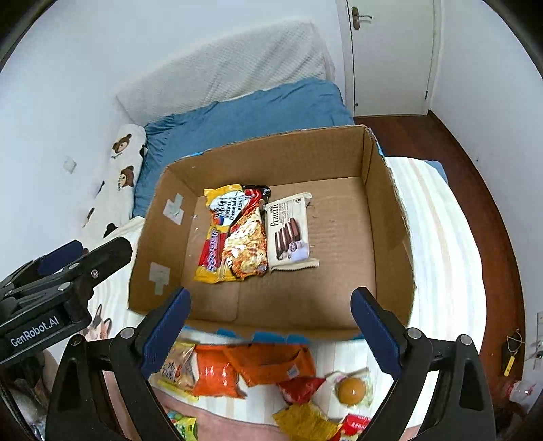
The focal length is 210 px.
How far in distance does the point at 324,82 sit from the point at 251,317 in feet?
4.971

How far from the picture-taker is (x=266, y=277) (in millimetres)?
308

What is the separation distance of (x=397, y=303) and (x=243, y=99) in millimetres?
1471

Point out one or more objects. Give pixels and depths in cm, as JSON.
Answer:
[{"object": "open cardboard box", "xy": [387, 221], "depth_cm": 22.6}, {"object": "yellow-and-red noodle packet", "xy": [234, 234], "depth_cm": 31.0}, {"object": "round orange sweet", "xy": [351, 390], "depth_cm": 19.2}, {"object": "white Franzzi biscuit pack", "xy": [290, 232], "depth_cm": 29.5}]

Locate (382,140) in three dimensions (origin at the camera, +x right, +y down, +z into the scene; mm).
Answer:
(893, -716, 1435)

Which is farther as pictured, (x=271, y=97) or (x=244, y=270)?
(x=271, y=97)

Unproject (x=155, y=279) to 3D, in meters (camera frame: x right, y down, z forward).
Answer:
(-0.186, 0.080, 0.293)

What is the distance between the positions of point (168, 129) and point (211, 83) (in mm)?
452

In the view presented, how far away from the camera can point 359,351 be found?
0.229m

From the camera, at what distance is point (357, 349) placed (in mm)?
231

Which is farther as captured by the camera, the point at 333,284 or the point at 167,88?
the point at 167,88

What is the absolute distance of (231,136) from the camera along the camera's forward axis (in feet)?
3.578

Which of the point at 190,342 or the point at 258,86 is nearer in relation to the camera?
the point at 190,342

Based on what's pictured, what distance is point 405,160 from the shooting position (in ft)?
1.091

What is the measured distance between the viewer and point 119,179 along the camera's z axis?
3.149 ft

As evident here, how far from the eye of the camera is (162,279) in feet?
1.007

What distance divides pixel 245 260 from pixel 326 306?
13.1cm

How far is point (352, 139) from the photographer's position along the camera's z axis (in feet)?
0.863
